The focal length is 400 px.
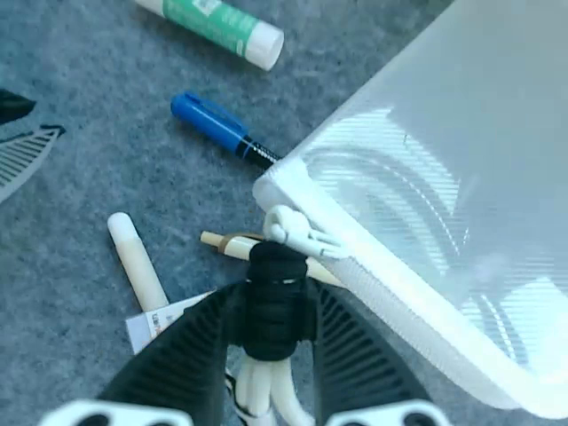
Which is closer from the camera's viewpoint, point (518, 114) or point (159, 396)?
point (159, 396)

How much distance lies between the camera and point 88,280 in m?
0.199

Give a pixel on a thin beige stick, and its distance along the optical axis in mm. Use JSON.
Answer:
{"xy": [223, 244], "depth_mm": 195}

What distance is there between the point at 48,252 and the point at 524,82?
0.257m

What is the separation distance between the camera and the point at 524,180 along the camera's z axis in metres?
0.204

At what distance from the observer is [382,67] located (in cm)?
21.3

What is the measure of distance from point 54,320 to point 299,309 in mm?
146

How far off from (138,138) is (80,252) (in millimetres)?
64

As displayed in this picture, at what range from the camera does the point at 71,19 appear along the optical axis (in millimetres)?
212

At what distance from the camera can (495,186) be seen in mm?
204

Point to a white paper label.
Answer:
(164,322)

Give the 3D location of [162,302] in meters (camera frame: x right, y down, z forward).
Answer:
(-0.063, 0.042, 0.192)

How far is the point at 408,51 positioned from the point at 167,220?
153 millimetres

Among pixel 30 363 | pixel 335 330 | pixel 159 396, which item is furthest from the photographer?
pixel 30 363

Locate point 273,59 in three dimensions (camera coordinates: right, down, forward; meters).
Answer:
(-0.011, -0.079, 0.205)

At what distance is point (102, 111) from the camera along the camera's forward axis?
208 millimetres

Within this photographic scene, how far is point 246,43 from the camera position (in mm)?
197

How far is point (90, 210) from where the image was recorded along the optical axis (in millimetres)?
202

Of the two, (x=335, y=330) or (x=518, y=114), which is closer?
(x=335, y=330)

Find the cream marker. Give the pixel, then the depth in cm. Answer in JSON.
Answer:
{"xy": [138, 261], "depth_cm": 19.3}
